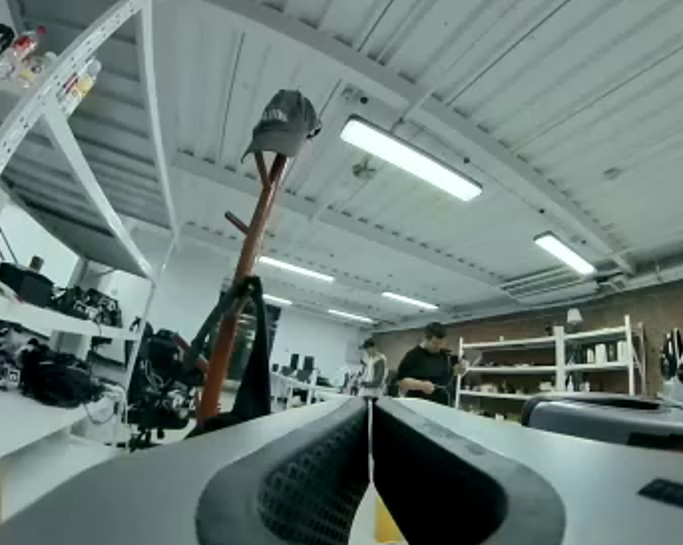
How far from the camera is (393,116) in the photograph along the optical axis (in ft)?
6.821

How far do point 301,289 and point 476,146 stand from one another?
396.1cm

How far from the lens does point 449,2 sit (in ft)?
3.986

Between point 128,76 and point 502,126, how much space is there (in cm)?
230.8

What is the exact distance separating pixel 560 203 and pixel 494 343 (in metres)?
2.914

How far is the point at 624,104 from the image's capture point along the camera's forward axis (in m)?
1.388

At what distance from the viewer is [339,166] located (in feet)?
9.144

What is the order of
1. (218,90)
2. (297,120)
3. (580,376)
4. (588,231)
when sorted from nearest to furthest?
(297,120) → (218,90) → (588,231) → (580,376)

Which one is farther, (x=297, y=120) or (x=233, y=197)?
(x=233, y=197)

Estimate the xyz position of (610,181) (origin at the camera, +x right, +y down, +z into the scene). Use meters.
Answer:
(2.468, -0.811, 2.086)

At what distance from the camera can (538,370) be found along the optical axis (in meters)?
3.853

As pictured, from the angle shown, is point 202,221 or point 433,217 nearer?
point 433,217

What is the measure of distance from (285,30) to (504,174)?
189.6cm

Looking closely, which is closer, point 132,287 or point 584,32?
point 584,32

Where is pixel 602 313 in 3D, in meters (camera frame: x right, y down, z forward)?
(3.803, 0.663, 3.507)

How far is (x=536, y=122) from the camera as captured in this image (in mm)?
1802

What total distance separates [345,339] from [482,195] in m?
3.649

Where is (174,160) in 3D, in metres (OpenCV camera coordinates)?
(-1.845, -1.203, 2.959)

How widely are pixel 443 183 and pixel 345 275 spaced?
10.410 ft

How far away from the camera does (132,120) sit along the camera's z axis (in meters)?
1.072

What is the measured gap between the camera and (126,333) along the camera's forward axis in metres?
1.751

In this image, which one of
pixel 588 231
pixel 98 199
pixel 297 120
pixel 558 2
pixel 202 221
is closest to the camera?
pixel 297 120

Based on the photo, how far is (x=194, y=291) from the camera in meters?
5.567
